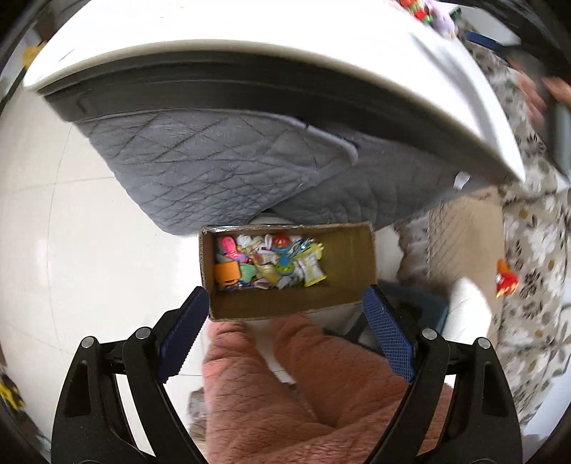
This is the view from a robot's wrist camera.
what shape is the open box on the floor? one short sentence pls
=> It's rectangular.
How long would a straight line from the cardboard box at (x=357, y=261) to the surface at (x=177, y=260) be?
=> I'd say 24.1 in.
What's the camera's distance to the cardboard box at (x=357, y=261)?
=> Approximately 21.9 in.
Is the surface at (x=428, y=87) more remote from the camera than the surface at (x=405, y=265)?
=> no
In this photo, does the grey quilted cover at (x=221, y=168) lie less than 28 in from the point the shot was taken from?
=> yes
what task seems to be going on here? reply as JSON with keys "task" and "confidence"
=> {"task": "sorting or picking up small colorful items with hand-held grippers", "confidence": "medium"}
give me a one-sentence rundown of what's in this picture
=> A wide-angle view past two black gripper fingers shows a person's legs in salmon-pink trousers, an open brown box of small colorful items on a pale tiled floor, and a white-topped table with a grey quilted cover hanging beneath it.
